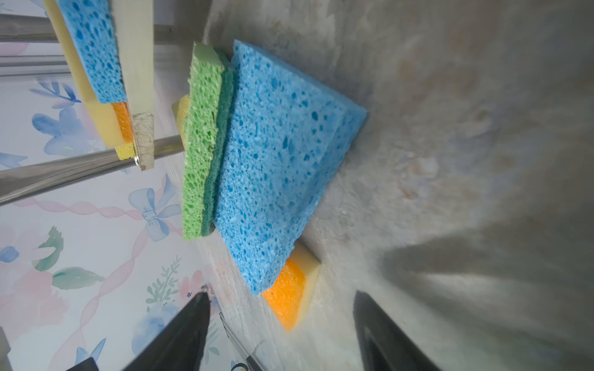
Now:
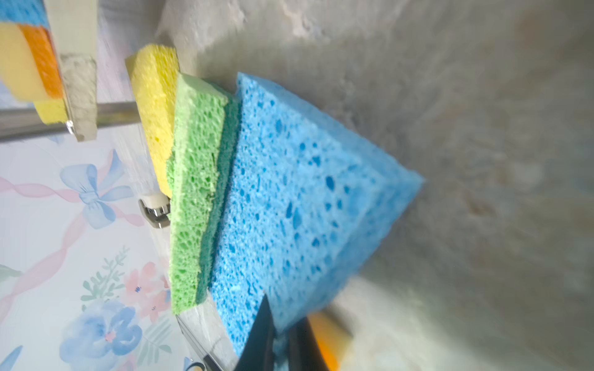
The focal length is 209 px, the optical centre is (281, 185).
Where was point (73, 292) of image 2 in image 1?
[140, 295]
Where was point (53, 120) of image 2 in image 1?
[126, 157]
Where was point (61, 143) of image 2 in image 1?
[129, 174]
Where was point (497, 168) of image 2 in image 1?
[411, 163]
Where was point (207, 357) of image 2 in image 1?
[249, 358]
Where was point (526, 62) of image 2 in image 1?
[409, 92]
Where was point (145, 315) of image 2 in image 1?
hidden
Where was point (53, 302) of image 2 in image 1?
[126, 304]
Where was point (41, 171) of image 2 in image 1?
[115, 196]
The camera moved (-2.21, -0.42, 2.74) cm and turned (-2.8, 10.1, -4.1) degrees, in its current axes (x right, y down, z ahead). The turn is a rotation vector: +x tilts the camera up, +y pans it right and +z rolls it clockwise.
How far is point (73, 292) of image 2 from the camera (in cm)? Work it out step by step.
Match in image 1: (140, 295)
Lens distortion: small, but non-square pixels can throw off triangulation
Estimated depth ≈ 44.8 cm
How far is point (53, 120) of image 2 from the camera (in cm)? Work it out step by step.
Match in image 1: (126, 157)
Lens distortion: small
Without the rotation = (126, 157) rotated by (2.8, -10.1, 4.1) degrees = (61, 126)
Parallax in x = 61 − 53 = 8 px, too small to triangulate
Estimated depth ≈ 18.4 cm
